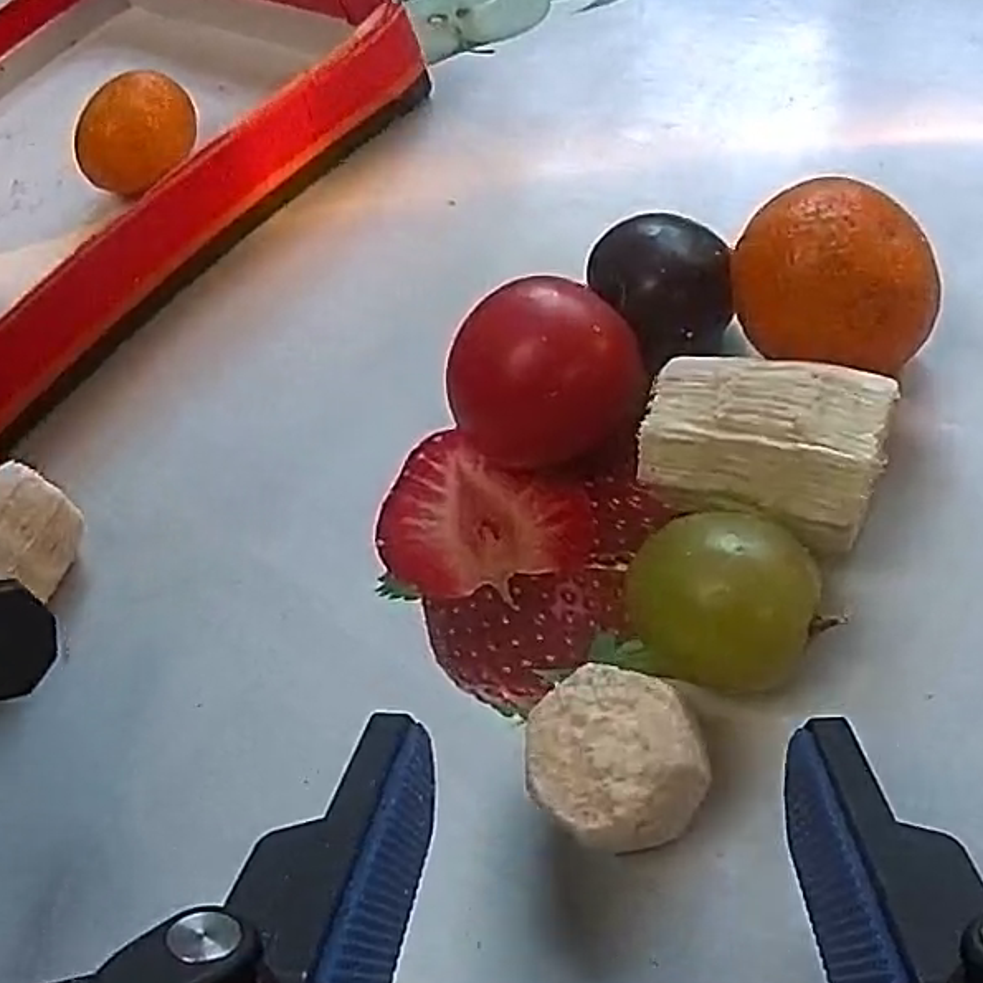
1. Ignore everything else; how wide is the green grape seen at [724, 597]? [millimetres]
28 mm wide.
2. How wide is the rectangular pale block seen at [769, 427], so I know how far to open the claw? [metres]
Something like 0.02 m.
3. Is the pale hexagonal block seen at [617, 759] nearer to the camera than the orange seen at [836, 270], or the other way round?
The closer one is the pale hexagonal block.
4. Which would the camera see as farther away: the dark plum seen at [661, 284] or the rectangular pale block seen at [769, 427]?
Looks like the dark plum.
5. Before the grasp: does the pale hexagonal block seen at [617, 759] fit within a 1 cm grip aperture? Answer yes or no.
No.
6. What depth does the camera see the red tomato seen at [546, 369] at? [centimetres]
Roughly 16 cm.
